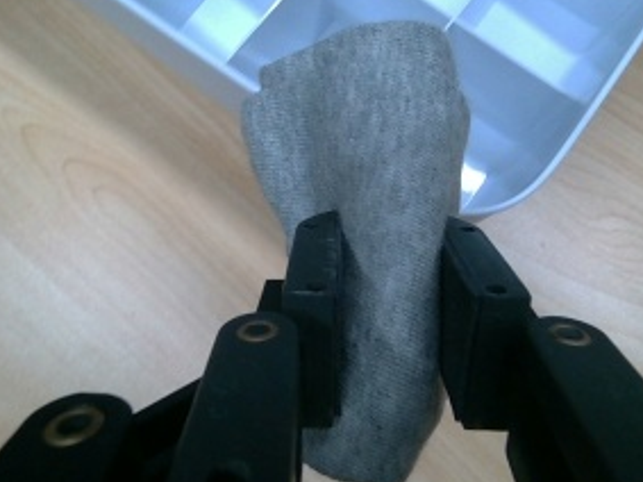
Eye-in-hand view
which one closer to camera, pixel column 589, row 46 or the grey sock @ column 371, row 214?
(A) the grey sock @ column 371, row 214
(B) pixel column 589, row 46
(A)
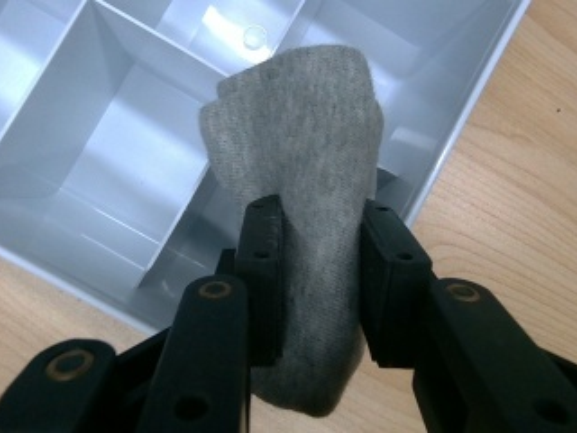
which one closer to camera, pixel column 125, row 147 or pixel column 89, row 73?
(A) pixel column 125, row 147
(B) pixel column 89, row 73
(B)
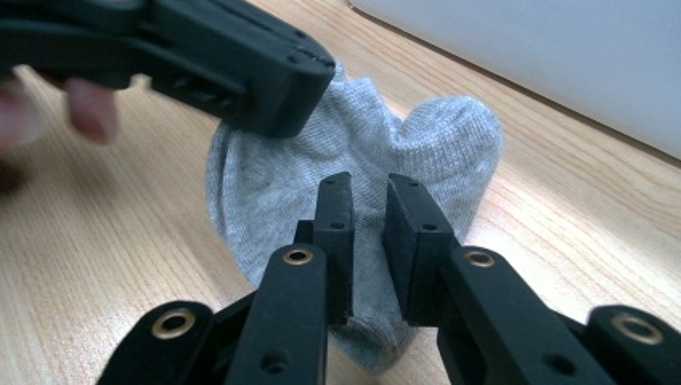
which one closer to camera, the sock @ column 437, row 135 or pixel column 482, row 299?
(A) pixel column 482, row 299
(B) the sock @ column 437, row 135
(A)
